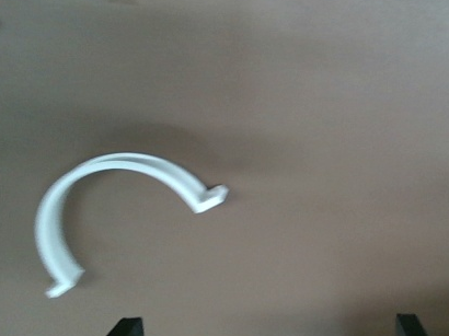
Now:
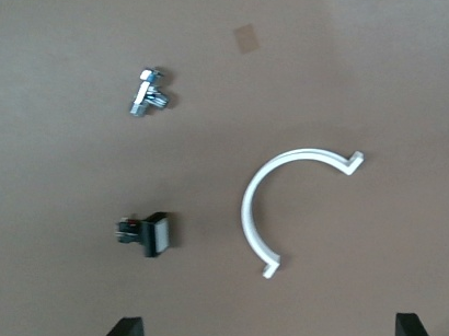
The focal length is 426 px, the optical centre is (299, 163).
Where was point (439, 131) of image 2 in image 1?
[328, 198]
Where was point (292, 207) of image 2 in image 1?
[117, 221]
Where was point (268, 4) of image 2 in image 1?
out of view
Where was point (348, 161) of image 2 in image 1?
[206, 194]
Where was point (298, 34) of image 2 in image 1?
[196, 8]
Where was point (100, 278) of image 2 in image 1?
out of view
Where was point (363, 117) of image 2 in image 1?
[243, 147]
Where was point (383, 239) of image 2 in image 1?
[218, 293]
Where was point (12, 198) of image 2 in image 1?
out of view
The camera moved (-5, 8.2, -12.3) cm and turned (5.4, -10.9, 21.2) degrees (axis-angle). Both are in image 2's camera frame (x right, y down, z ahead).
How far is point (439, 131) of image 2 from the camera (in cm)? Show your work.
In image 1: (328, 198)
Lens distortion: small
Corrected for the turn = (328, 198) rotated by (-5.4, 10.9, -21.2) degrees = (429, 211)
Shift in y = 211 - 131 = 80 px
Pixels from centre = 211 - 163 = 48 px
Depth = (focal length * move down - pixels from centre * move ahead) / shift = (426 * 8.2 - 48 * (-12.3)) / 80 = (3493.2 - (-590.4)) / 80 = 4083.6 / 80 = 51.0 cm
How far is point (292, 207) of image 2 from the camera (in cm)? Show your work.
In image 1: (117, 221)
Lens distortion: small
Corrected for the turn = (117, 221) rotated by (-5.4, 10.9, -21.2) degrees = (241, 303)
Shift in y = 303 - 207 = 96 px
Pixels from centre = 303 - 163 = 140 px
Depth = (focal length * move down - pixels from centre * move ahead) / shift = (426 * 8.2 - 140 * (-12.3)) / 96 = (3493.2 - (-1722)) / 96 = 5215.2 / 96 = 54.3 cm
